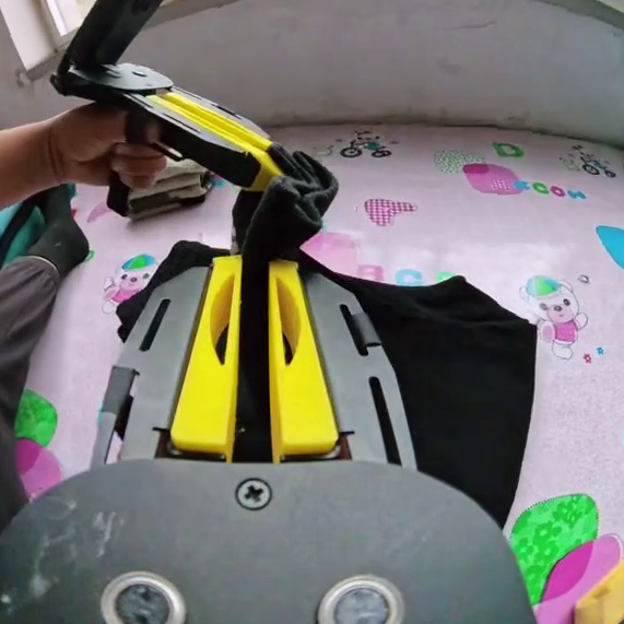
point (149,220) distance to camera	0.677 m
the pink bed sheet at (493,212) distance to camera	0.600 m
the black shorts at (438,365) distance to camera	0.398 m
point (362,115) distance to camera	0.881 m
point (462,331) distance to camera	0.420 m
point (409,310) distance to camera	0.447 m
